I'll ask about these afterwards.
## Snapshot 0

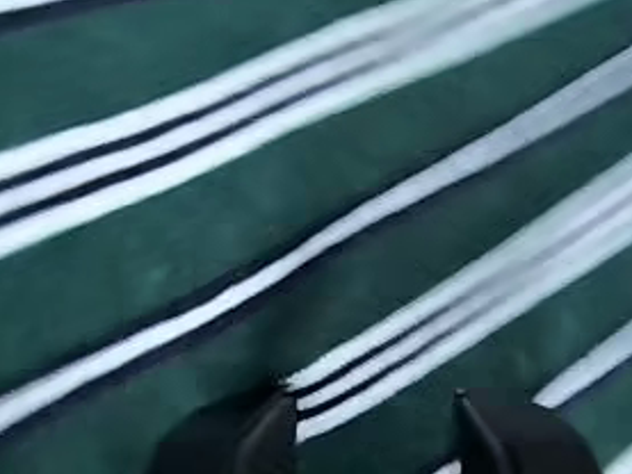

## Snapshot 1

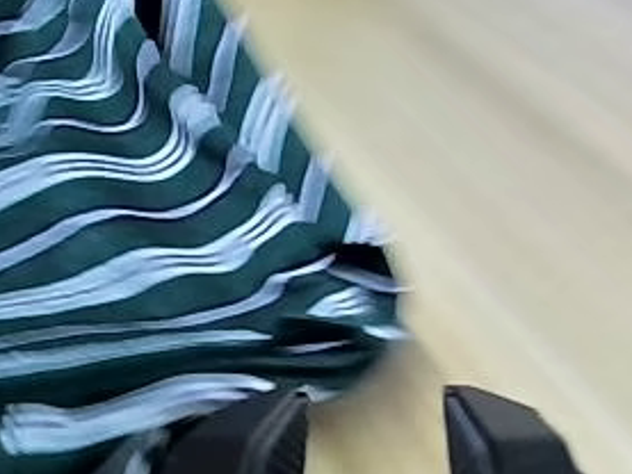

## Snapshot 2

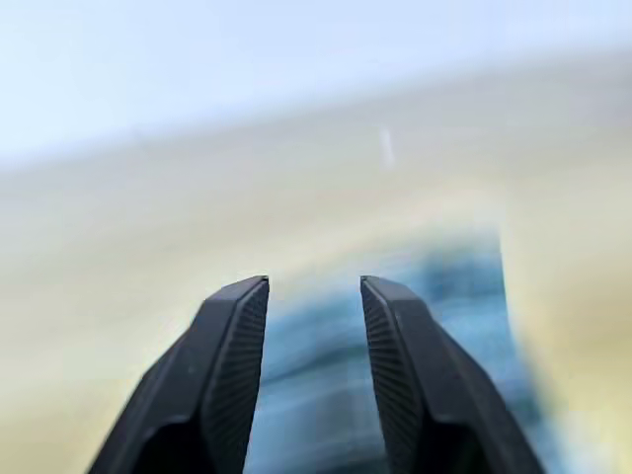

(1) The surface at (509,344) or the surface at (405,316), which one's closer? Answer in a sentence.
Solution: Between the surface at (405,316) and the surface at (509,344), the one more in the foreground is the surface at (405,316).
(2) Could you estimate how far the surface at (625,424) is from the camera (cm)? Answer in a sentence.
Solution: The range from the camera to the surface at (625,424) is 11.5 centimetres.
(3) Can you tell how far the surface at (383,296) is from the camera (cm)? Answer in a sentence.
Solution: The distance between the lens and the surface at (383,296) is 7.7 centimetres.
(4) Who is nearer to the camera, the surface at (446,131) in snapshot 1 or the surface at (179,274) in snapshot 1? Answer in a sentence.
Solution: Out of the surface at (446,131) in snapshot 1 and the surface at (179,274) in snapshot 1, closest to the camera is the surface at (179,274) in snapshot 1.
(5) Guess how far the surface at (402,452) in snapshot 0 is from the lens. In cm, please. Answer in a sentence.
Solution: Seen from the camera, the surface at (402,452) in snapshot 0 lies at a depth of 10.3 centimetres.
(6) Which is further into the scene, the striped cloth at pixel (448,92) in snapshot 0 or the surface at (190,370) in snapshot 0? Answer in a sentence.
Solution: Between the surface at (190,370) in snapshot 0 and the striped cloth at pixel (448,92) in snapshot 0, the one that lies farther from the camera is the striped cloth at pixel (448,92) in snapshot 0.
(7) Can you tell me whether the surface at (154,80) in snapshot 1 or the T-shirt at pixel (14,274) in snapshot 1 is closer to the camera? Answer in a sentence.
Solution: For the surface at (154,80) in snapshot 1 versus the T-shirt at pixel (14,274) in snapshot 1, closer to the camera is the T-shirt at pixel (14,274) in snapshot 1.
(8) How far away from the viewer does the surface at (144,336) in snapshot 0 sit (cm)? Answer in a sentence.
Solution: The surface at (144,336) in snapshot 0 has a depth from the camera of 10.2 centimetres.
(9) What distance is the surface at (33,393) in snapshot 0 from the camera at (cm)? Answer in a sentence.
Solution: Relative to the camera, the surface at (33,393) in snapshot 0 sits at a depth of 10.1 centimetres.
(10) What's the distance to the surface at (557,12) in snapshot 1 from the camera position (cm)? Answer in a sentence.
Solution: Judging by eye, the surface at (557,12) in snapshot 1 is 49.4 centimetres from the camera.
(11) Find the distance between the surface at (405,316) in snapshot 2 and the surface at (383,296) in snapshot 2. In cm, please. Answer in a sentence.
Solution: Measured point to point, the surface at (405,316) in snapshot 2 and the surface at (383,296) in snapshot 2 are 0.9 centimetres apart.
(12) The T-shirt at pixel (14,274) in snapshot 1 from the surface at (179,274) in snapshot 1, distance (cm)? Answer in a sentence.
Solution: Taking depth into account, the T-shirt at pixel (14,274) in snapshot 1 and the surface at (179,274) in snapshot 1 are 4.1 centimetres apart.
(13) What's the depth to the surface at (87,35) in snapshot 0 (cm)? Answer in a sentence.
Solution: The distance from the camera to the surface at (87,35) in snapshot 0 is 11.6 centimetres.
